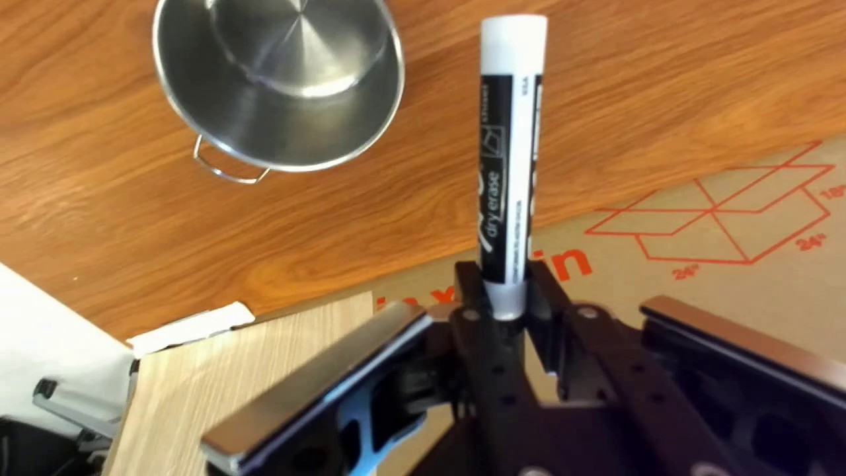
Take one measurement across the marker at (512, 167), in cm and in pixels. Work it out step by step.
True span ≈ 1.6 cm
Opposite edges: (480, 165), (534, 169)
Apparent span = √((534 − 480)² + (169 − 165)²) = 54 px
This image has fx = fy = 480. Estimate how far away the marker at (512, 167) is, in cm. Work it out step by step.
Depth = focal length × true span ÷ apparent span = 480 × 1.6 ÷ 54 = 14.2 cm
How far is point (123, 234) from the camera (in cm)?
33.3
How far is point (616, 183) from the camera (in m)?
0.318
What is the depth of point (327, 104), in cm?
26.1
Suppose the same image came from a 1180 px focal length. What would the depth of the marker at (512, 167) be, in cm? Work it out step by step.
Depth = focal length × true span ÷ apparent span = 1180 × 1.6 ÷ 54 = 35.0 cm
